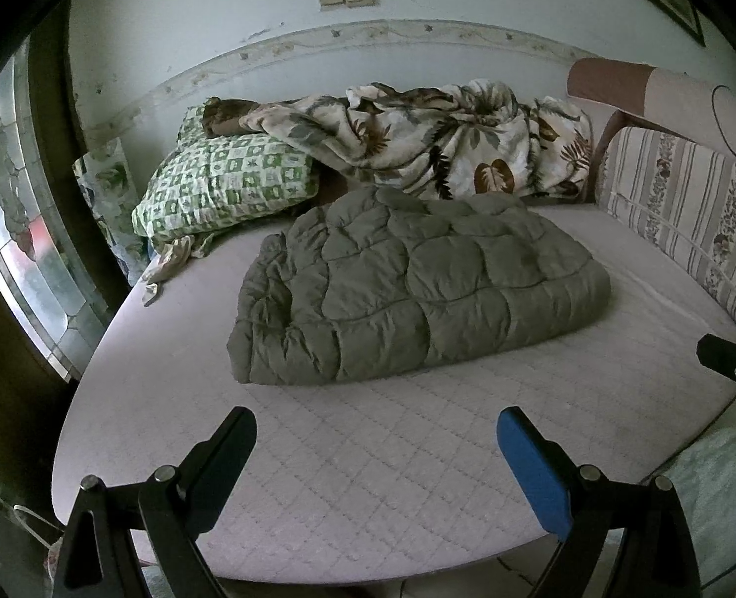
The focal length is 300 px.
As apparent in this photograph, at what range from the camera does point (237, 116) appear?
67.3 cm

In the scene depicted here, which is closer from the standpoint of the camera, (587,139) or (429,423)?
(429,423)

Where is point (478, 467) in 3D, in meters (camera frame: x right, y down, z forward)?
(0.107, 0.161, 0.247)

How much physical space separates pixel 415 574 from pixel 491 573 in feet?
0.229

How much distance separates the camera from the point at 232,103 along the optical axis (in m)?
0.688

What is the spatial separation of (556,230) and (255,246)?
24.34 inches

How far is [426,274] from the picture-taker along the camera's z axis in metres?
0.329

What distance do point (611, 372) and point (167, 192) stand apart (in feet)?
3.195

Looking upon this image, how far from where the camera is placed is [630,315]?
1.213ft

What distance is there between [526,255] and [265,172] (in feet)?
1.802

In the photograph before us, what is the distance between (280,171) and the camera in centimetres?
61.2

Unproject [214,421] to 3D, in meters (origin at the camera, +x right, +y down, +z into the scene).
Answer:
(-0.191, 0.147, 0.319)

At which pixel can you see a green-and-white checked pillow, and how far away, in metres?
(222,187), 0.618 metres

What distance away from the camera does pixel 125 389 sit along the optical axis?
37.3cm

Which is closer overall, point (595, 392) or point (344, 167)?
point (595, 392)

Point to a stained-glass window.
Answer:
[15,232]

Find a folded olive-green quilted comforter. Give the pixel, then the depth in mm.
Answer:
(415, 286), 324 mm

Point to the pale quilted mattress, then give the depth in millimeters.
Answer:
[356,459], 272 millimeters

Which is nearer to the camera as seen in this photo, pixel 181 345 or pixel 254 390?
pixel 254 390

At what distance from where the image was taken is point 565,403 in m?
0.282

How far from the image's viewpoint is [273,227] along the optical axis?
2.398ft
